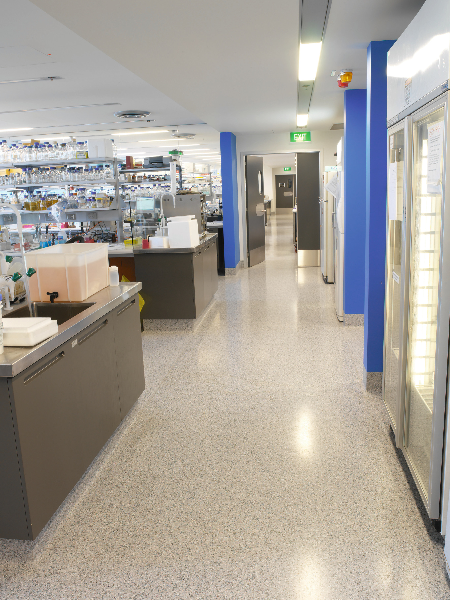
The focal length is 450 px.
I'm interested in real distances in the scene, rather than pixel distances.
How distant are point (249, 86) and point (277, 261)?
578cm

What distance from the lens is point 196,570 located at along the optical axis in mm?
1951

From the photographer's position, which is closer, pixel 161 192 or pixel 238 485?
pixel 238 485

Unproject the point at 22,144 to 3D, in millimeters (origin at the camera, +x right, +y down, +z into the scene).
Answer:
(-3733, -2875, 8134)

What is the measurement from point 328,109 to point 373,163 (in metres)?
3.12

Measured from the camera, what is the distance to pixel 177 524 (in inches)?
87.4

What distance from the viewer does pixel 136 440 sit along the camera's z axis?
303 centimetres

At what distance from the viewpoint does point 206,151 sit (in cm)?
1485

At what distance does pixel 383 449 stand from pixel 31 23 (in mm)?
4171

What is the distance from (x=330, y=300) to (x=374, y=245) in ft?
9.94

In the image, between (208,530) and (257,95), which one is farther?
(257,95)

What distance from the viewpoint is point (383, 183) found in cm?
342

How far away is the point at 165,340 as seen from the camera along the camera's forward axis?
16.6 feet

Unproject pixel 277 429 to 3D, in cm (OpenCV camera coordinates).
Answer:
(36, 88, 307)

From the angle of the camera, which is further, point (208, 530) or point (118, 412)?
point (118, 412)

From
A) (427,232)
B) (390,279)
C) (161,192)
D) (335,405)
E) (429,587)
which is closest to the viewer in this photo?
(429,587)

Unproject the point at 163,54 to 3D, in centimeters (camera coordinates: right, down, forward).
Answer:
(-46, -181, 323)

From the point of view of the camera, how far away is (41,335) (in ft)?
6.67

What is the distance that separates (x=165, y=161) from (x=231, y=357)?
509cm

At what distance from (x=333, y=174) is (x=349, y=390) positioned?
12.1 ft

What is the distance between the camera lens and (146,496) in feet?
8.00

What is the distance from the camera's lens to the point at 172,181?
844 centimetres

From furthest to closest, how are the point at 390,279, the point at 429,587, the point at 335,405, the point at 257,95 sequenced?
1. the point at 257,95
2. the point at 335,405
3. the point at 390,279
4. the point at 429,587
